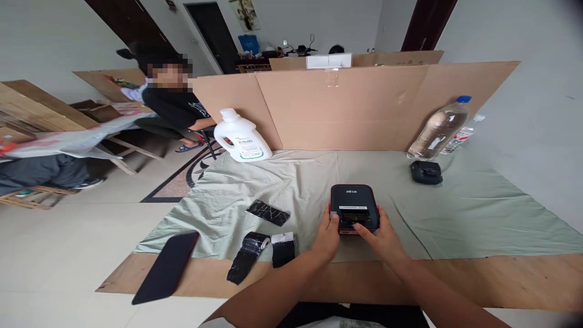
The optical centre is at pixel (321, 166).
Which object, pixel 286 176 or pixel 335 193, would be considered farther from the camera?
pixel 286 176

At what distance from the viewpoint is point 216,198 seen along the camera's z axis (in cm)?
54.0

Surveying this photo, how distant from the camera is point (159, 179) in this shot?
1.417m

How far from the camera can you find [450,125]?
0.471m

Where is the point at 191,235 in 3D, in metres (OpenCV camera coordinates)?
(-0.394, 0.277, 0.431)

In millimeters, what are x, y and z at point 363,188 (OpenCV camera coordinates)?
(122, 85, 419)

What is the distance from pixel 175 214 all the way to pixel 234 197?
0.208 metres

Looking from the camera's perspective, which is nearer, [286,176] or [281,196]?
[281,196]

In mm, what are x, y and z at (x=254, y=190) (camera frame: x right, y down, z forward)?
(-253, 123, 539)

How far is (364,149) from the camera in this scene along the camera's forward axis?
0.717 metres

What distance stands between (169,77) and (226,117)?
1.093 meters

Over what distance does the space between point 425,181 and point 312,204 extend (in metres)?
0.433

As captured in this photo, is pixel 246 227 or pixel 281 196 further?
pixel 281 196

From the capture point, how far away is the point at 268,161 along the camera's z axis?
0.688 metres

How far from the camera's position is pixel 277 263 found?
34.6cm

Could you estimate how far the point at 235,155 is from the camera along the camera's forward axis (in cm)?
65.0

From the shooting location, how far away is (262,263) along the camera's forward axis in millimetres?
359

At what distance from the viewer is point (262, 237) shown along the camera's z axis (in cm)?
38.8

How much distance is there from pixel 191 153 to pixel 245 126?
1690 millimetres

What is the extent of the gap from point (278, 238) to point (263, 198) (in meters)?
0.189

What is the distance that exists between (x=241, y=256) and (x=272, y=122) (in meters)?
0.619

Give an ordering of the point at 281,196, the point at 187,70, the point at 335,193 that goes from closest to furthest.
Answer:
the point at 335,193 < the point at 281,196 < the point at 187,70

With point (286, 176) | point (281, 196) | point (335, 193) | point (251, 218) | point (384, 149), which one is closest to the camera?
point (335, 193)
